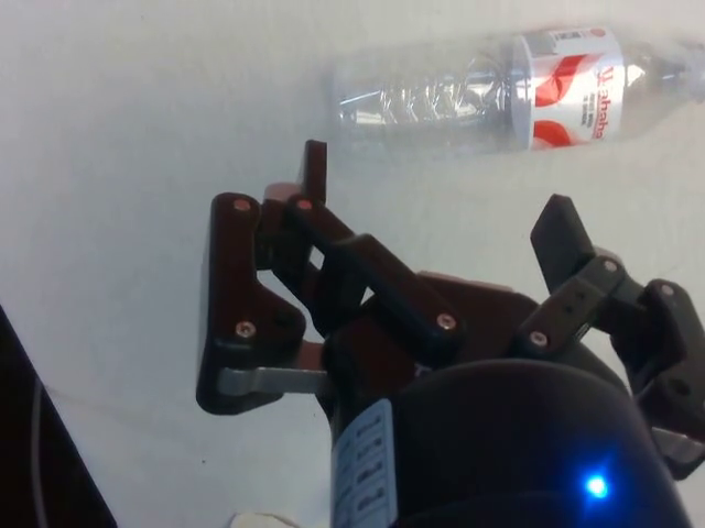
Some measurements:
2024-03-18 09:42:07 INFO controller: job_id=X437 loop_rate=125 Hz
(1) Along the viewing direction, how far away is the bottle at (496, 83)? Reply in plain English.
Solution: The camera depth at the bottle at (496, 83) is 42.2 cm.
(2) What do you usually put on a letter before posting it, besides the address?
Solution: A postage stamp
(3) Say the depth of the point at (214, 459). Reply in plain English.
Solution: The range from the camera to the point at (214, 459) is 65.6 cm.
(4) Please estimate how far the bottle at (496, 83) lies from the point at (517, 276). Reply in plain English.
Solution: As the crow flies, the bottle at (496, 83) to the point at (517, 276) is 15.7 cm.
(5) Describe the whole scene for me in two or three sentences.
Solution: A dark two-fingered gripper with its jaws open reaches in over a pale surface. A clear plastic bottle with a red and white label lies on its side beyond the fingers. There's a dark area at the lower left and part of a pale object at the bottom edge.
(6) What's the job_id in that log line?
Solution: X437
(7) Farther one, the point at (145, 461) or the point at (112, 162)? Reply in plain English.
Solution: Comparing how far the point at (145, 461) and the point at (112, 162) are from the camera, the farther is the point at (145, 461).
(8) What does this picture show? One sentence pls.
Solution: A wrist-camera view of an open robot gripper above a light surface, with a clear plastic bottle lying in front of it.
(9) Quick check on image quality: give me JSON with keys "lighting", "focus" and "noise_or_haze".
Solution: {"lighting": "bright background, gripper in shadow", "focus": "slightly soft", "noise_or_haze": "slightly hazy, washed-out look"}
